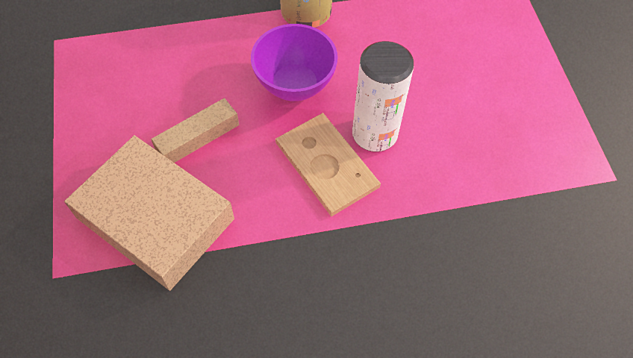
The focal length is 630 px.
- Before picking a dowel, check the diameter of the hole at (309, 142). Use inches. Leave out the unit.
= 0.6
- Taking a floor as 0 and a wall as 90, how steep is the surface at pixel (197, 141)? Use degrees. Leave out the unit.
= 89
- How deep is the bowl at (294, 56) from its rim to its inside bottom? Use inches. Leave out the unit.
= 1.8
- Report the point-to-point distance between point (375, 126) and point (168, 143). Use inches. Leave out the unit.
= 9.0
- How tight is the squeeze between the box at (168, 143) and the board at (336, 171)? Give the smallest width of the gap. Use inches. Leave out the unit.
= 1.9
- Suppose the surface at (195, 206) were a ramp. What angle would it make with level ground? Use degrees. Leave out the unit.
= 0
